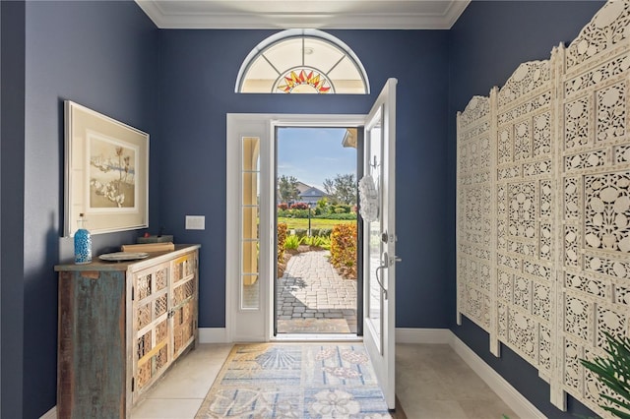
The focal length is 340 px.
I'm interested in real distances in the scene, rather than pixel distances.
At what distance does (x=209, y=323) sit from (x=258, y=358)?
25.1 inches

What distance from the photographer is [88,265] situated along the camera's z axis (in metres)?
1.92

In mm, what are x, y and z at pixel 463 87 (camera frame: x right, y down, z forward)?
(1257, -1040, 2889)

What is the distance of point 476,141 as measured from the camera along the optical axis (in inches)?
101

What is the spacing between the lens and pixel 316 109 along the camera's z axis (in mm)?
3178

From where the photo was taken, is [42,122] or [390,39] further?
[390,39]

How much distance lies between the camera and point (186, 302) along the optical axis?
2799 millimetres

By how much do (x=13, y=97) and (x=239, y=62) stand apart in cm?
186

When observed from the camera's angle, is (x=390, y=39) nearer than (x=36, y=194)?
No

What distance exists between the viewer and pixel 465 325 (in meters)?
2.83

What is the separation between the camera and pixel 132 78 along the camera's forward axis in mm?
2764

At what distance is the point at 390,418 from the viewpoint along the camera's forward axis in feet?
6.66

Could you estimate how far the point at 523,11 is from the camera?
6.80 feet

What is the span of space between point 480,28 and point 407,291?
7.45ft

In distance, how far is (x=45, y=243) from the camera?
1.87m

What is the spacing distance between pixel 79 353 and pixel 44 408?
328 mm

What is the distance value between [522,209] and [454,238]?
1062 millimetres

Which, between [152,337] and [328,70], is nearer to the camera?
[152,337]

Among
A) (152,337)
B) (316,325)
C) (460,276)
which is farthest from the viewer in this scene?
(316,325)

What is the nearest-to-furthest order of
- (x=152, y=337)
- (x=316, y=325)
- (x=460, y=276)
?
(x=152, y=337), (x=460, y=276), (x=316, y=325)

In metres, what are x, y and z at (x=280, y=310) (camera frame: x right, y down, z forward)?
(-0.42, 1.21, 4.08)

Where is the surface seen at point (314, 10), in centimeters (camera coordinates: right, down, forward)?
(0, -176, 301)

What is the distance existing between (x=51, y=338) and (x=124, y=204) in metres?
1.04
